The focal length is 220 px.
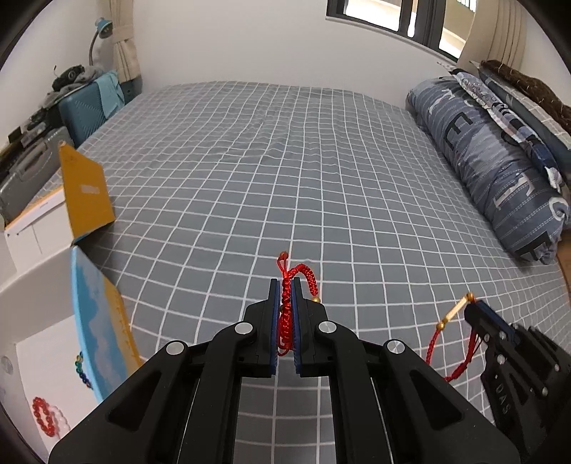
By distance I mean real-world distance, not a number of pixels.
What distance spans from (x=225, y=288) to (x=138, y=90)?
1.310 meters

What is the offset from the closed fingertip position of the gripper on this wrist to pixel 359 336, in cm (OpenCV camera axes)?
(9.7, 9.6, 11.9)

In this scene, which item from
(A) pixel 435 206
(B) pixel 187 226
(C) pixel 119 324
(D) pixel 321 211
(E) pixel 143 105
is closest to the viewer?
(C) pixel 119 324

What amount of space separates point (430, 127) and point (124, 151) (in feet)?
3.801

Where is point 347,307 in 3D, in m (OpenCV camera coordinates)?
(0.087, 0.099, 0.280)

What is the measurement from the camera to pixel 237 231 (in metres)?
0.358

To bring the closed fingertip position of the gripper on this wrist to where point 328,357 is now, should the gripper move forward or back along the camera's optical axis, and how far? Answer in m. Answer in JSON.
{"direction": "back", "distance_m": 0.068}

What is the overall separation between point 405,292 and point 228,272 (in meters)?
0.271

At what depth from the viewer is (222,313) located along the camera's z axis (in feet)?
0.853

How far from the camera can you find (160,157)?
1.661 ft

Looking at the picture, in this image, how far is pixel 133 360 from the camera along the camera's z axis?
0.594 feet

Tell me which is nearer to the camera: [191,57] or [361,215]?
[361,215]

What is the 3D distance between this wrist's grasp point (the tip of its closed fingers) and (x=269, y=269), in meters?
0.184

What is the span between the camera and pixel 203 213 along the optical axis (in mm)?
379

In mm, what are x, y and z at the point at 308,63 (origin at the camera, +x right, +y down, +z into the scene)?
(109, -780, 775)

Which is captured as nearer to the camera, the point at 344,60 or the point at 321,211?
the point at 321,211

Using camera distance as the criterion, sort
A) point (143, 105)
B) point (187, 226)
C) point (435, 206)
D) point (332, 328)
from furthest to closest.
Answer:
point (143, 105)
point (435, 206)
point (187, 226)
point (332, 328)

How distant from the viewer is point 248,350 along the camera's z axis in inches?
2.53

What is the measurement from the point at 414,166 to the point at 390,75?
1.842ft

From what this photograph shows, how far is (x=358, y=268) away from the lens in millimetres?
325

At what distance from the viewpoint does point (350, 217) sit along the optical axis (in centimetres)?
40.7

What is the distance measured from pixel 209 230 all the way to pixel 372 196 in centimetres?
35.6

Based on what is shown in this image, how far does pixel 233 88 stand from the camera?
0.801 m

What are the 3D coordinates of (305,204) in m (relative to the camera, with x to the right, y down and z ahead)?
(0.040, -0.058, 0.419)

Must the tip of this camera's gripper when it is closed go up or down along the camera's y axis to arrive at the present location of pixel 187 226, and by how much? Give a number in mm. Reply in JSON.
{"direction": "up", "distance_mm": 49}

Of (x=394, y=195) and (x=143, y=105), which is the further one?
(x=143, y=105)

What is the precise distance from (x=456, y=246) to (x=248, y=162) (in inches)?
20.76
